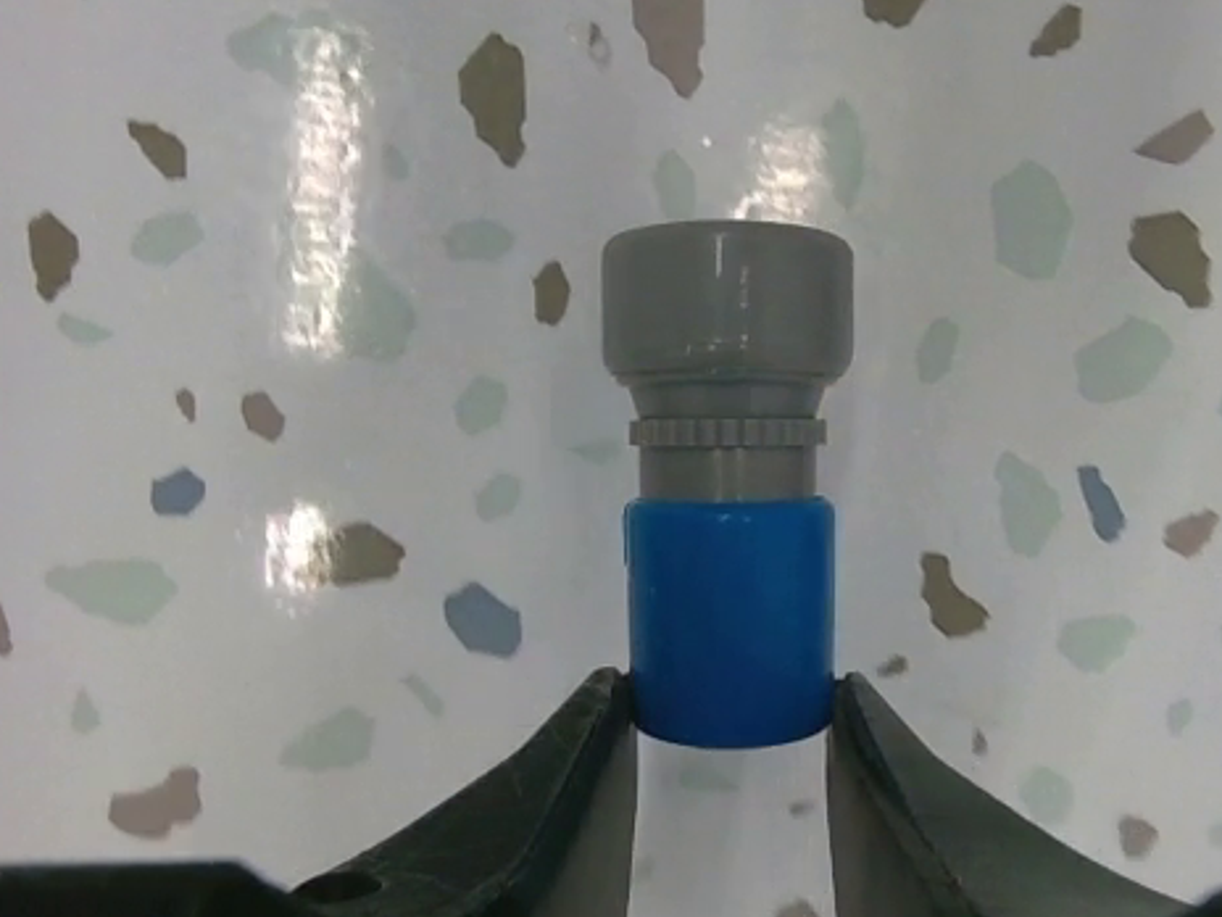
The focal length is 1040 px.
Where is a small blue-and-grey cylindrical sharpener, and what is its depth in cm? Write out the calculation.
Pixel: (728, 317)
Endpoints: (728, 222), (728, 747)
Apparent size = 747 - 222 = 525 px
Physical size ~ 6.1 cm
Depth = focal length * physical size / apparent size = 1040 * 6.1 / 525 = 12.1 cm
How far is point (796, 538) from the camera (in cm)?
12.5
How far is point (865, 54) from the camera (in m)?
0.17
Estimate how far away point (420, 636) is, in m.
0.19
